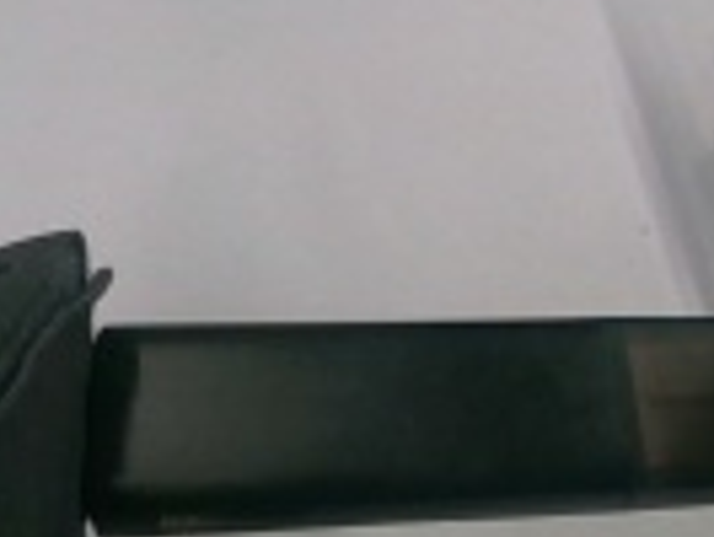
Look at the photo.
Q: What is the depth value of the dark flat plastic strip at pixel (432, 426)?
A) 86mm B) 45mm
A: A
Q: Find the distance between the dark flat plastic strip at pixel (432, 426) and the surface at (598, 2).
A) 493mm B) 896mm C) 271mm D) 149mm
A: D
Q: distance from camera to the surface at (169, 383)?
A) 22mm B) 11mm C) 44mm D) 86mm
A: D
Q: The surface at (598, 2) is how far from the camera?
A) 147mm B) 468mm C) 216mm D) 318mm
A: C
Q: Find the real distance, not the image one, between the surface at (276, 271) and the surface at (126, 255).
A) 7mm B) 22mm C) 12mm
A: B
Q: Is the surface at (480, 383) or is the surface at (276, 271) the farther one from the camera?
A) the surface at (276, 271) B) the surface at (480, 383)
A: A
